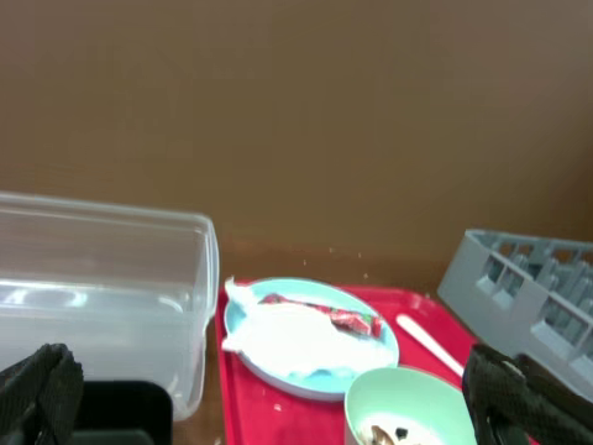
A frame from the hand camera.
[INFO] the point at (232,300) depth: 43.9 cm
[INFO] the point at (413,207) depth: 70.6 cm
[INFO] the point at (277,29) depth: 54.5 cm
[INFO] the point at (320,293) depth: 50.2 cm
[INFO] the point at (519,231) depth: 78.6 cm
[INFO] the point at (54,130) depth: 52.1 cm
